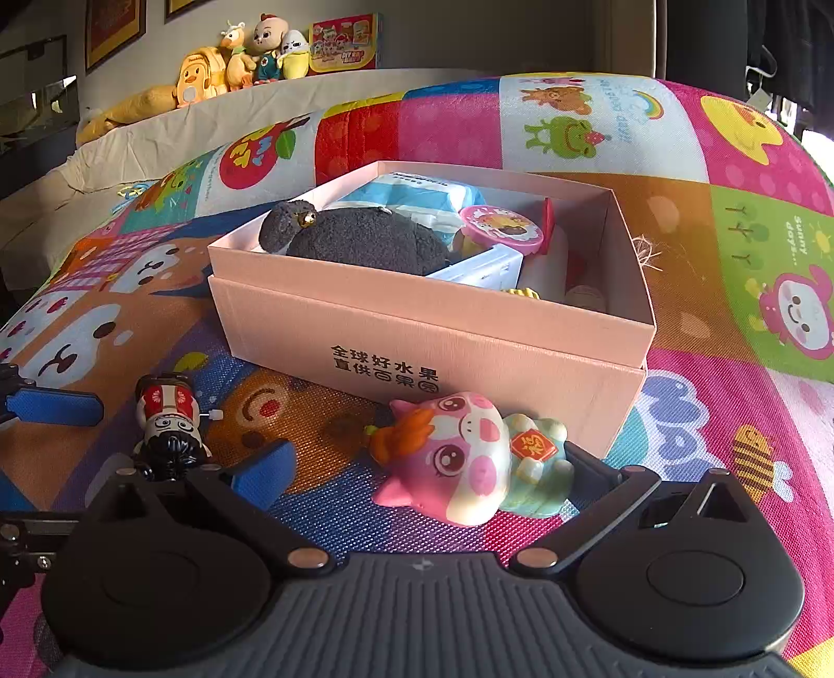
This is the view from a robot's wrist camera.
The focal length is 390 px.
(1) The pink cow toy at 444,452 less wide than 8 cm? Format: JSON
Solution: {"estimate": true}
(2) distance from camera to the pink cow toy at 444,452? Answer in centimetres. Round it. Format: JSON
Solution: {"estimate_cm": 11}
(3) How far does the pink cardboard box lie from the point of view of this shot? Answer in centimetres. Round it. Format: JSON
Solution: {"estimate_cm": 15}
